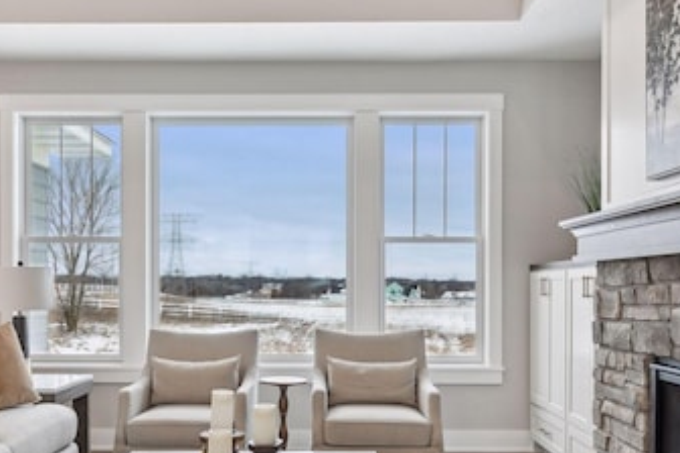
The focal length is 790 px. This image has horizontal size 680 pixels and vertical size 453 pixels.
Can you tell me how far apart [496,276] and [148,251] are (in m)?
2.34

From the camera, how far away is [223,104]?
5.27 meters

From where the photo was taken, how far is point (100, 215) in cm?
539

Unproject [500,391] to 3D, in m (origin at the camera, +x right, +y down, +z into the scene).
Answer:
(1.06, 1.09, 5.13)

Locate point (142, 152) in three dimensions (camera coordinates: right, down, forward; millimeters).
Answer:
(-1320, -486, 5283)

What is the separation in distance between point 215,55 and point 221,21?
0.60m

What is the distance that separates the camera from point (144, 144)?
5.29 meters

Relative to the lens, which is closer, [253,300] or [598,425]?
[598,425]

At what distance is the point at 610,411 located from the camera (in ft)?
11.5

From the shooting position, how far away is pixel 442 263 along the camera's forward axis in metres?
5.37

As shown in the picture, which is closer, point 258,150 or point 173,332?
point 173,332

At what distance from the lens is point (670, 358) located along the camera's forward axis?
9.80 feet

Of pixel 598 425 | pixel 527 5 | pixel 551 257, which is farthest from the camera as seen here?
pixel 551 257

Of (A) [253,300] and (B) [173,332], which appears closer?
(B) [173,332]

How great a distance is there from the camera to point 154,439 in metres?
3.79

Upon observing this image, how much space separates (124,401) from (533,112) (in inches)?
125

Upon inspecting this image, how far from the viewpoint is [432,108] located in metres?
5.26

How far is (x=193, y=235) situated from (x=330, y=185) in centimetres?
101

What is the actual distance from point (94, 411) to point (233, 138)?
81.9 inches

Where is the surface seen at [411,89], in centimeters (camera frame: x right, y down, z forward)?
(47, -88, 527)

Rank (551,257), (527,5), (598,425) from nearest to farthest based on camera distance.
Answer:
(598,425) → (527,5) → (551,257)

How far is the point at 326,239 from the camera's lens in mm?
5393
